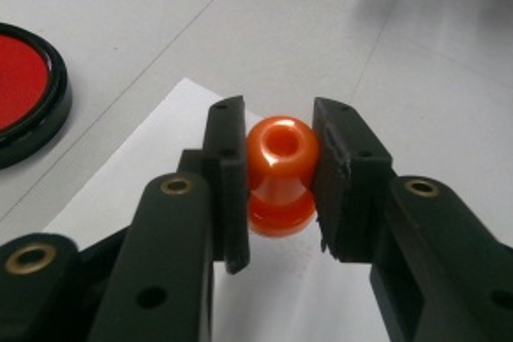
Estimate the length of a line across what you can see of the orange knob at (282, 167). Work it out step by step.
Actual span ≈ 3.2 cm
Edges: (282, 117), (282, 235)
Span in the image = 235 − 117 = 118 px
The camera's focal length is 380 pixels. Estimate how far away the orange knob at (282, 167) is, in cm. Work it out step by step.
Distance = focal length × actual span ÷ span in the image = 380 × 3.2 ÷ 118 = 10.3 cm
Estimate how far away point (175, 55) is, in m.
0.185
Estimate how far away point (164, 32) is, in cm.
19.3
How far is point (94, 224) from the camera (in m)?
0.135
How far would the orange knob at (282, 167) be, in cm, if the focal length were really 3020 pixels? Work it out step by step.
Distance = focal length × actual span ÷ span in the image = 3020 × 3.2 ÷ 118 = 81.9 cm
